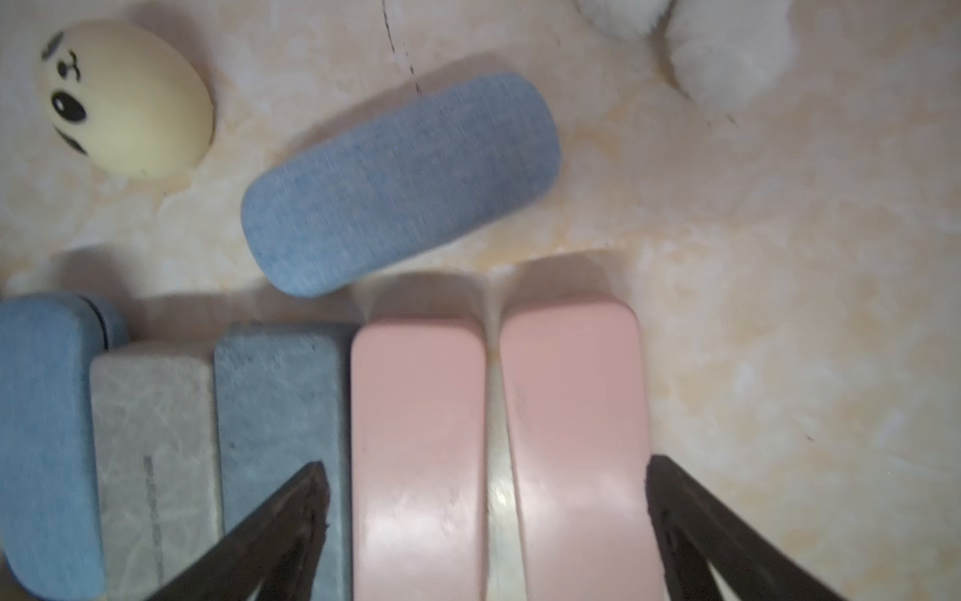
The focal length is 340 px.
How wide does the hand have to open to take the small blue case @ (x=392, y=189) (centimetres)? Leave out the unit. 7
How far from the camera would you say the small blue case @ (x=392, y=189) is (centimetres)? Leave out the unit. 16
What is the length of the small blue case @ (x=392, y=189) at its widest or tallest, whichever is longer (centimetres)? Leave out the unit. 16
